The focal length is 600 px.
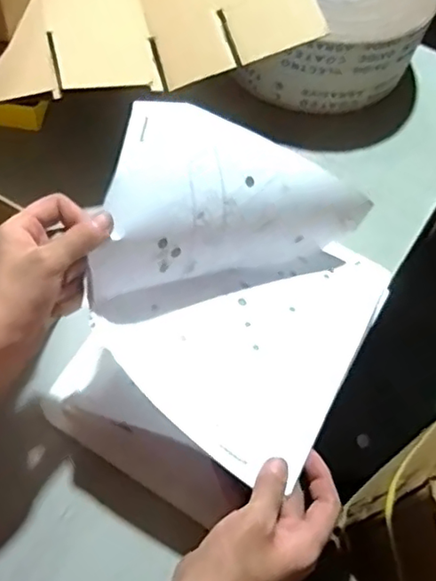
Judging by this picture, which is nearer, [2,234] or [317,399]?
[2,234]

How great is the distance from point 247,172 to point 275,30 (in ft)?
0.588

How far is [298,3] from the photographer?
61.1 cm

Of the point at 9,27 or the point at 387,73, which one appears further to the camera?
the point at 387,73

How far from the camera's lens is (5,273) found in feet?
1.359

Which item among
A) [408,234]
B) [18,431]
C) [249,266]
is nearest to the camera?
[18,431]

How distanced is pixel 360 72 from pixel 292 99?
84 mm

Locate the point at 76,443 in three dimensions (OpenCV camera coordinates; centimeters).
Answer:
(-12.9, 13.9, 53.9)

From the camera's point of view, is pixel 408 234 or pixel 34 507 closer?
pixel 34 507

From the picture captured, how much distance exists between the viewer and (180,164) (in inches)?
19.70

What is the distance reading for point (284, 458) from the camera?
0.481m

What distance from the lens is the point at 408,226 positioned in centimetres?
70.5

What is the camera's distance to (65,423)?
21.30 inches

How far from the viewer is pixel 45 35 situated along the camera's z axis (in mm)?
603

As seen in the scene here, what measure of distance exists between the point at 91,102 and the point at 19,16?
12.0 cm

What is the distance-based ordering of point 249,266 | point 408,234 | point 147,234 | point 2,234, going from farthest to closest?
point 408,234 > point 249,266 > point 147,234 > point 2,234

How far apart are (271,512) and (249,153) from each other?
0.988 ft

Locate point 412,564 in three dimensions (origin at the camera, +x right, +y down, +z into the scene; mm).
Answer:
(187, 267, 613)

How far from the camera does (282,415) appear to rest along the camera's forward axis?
0.507 metres

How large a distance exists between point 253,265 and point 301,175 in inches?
3.79

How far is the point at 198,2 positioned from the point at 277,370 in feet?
1.383

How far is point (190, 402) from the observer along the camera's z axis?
0.495 meters

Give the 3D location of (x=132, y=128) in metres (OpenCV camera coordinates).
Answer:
(-0.069, -0.130, 0.474)
